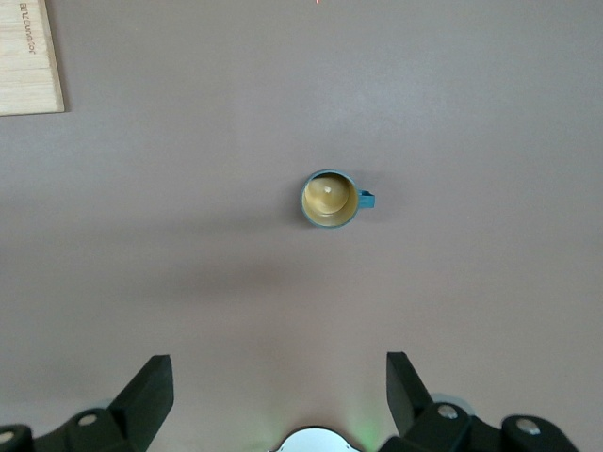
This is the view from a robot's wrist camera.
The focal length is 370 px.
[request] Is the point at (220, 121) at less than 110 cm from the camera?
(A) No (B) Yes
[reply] B
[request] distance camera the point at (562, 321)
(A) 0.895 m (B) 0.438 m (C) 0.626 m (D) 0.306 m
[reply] C
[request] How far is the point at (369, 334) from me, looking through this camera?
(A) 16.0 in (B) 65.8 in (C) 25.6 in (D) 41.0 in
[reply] C
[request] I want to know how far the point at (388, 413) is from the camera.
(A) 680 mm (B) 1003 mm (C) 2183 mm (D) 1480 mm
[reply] A
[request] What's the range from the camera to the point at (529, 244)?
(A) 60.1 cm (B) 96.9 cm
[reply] A
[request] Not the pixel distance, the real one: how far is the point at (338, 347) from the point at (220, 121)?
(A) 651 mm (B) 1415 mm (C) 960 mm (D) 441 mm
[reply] D
